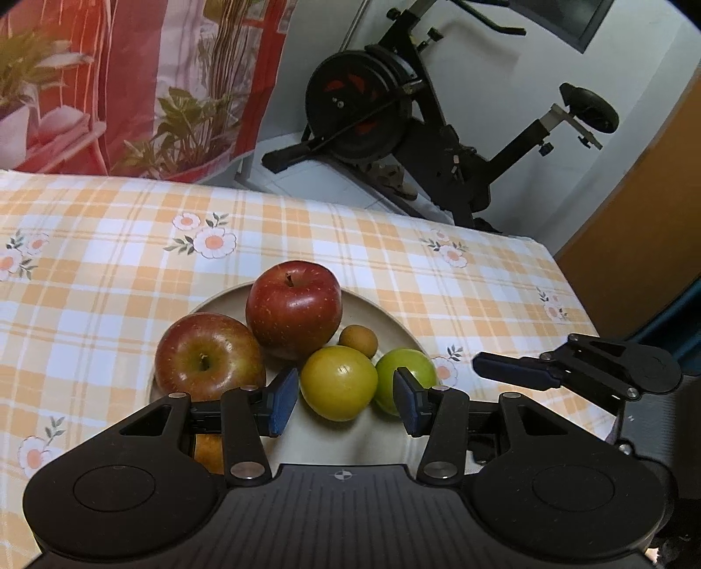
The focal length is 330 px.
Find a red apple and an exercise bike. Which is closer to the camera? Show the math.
Red apple: pixel (293, 305), depth ≈ 18.7 cm
Exercise bike: pixel (359, 97), depth ≈ 106.0 cm
Depths: 18.7 < 106.0
Closer: red apple
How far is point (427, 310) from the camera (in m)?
0.308
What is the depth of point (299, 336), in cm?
18.8
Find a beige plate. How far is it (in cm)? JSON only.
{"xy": [376, 437], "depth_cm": 21.1}
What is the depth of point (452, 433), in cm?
7.6
